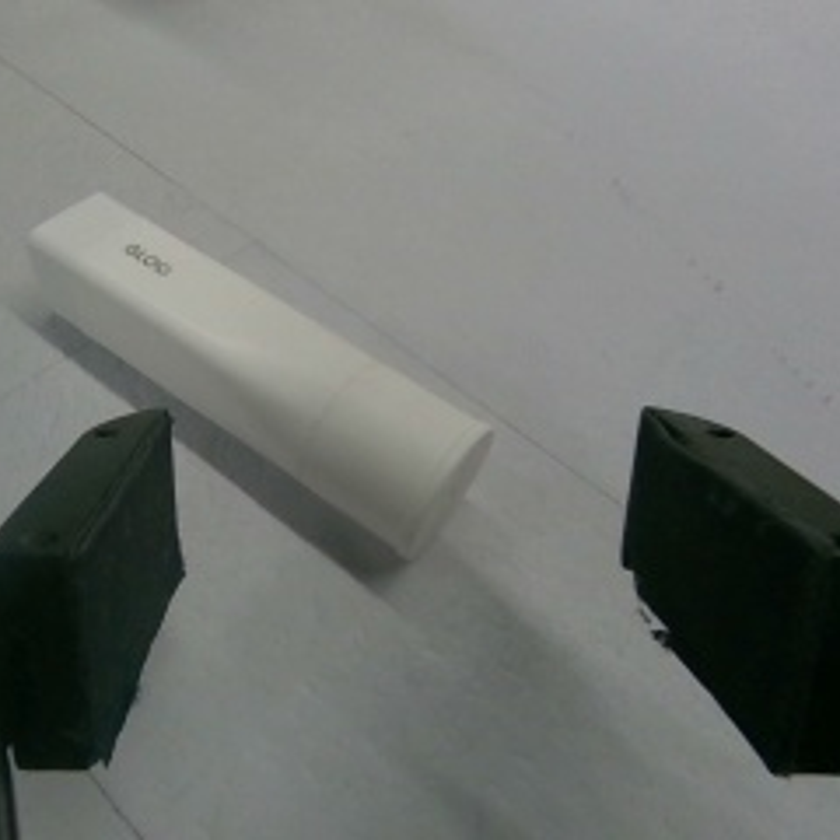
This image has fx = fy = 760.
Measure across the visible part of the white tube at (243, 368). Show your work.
Actual span ≈ 2.3 cm
Edge pixels: (211, 417), (285, 307)
Span in pixels = √((285 − 211)² + (417 − 307)²) = 133 px
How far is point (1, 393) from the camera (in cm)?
14.1
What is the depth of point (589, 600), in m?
0.128
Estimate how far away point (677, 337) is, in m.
0.168
